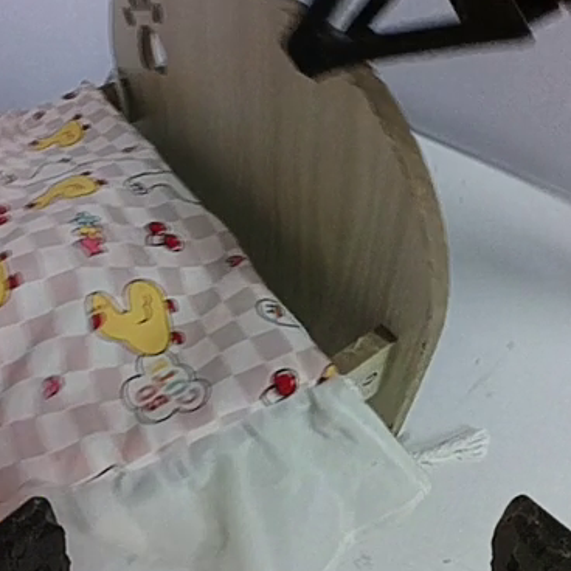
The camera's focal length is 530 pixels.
Looking through the wrist camera, the vertical separation between the gripper's forward line and the paw cutout located at x=146, y=22 is 9 centimetres up.
The side of the gripper that the paw cutout located at x=146, y=22 is on is the left.
